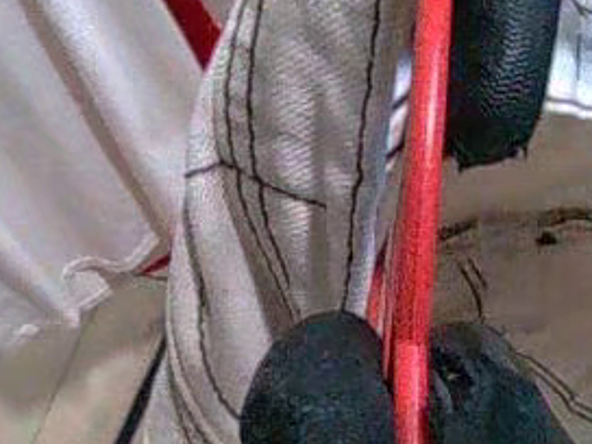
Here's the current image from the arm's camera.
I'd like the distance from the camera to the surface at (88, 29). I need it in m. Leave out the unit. 0.612
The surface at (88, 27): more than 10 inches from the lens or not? yes
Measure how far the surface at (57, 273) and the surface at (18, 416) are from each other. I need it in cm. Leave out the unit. 36.2
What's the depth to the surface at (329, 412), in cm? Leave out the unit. 7.0
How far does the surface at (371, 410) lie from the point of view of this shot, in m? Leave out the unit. 0.071
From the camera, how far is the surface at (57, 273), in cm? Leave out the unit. 75.7
